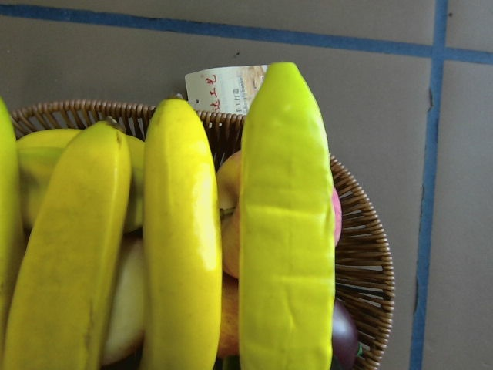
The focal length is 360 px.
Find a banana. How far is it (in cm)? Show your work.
Position in the image: (89, 161)
Endpoints: (29, 240), (117, 257)
Apparent size = √((117 - 29)² + (257 - 240)²) = 90 px
Physical size ≈ 3.8 cm
Distance from the camera = focal length · physical size / apparent size = 360 · 3.8 / 90 = 15.2 cm
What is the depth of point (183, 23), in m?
0.272
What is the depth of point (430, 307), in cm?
28.0
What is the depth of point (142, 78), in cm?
27.0
